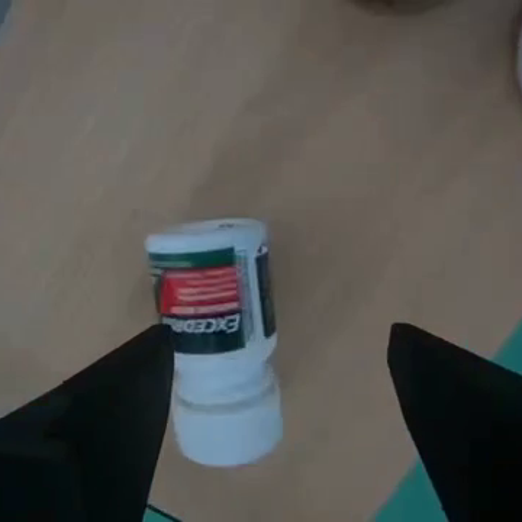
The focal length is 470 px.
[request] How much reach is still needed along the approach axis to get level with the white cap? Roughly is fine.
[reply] 1 cm
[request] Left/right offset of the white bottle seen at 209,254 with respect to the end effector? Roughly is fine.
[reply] Left by 2 cm
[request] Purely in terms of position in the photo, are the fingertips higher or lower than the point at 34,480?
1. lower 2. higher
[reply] 2
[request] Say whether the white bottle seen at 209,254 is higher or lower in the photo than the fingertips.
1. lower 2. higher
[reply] 2
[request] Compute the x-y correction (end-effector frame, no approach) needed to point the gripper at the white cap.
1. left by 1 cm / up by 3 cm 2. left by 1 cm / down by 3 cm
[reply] 2
